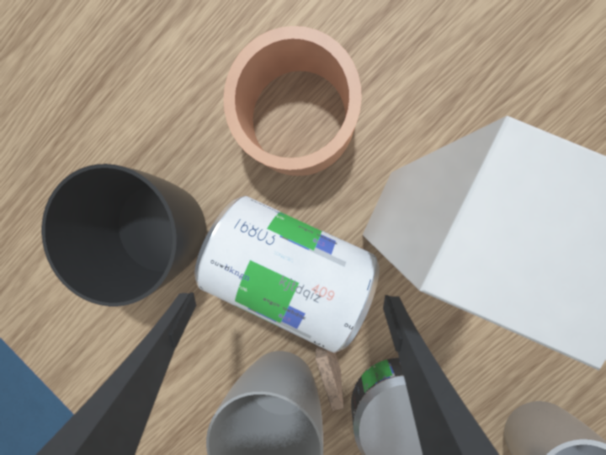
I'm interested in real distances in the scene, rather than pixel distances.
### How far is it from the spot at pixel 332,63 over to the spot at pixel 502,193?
16.1 centimetres

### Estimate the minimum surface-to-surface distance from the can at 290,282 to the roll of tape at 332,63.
2.6 centimetres

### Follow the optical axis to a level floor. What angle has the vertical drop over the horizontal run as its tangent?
83 deg

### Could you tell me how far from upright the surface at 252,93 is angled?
0 deg

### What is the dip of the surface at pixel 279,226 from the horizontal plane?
56 deg

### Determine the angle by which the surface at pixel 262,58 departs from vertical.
0 deg

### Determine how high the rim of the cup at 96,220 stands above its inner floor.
6.1 centimetres

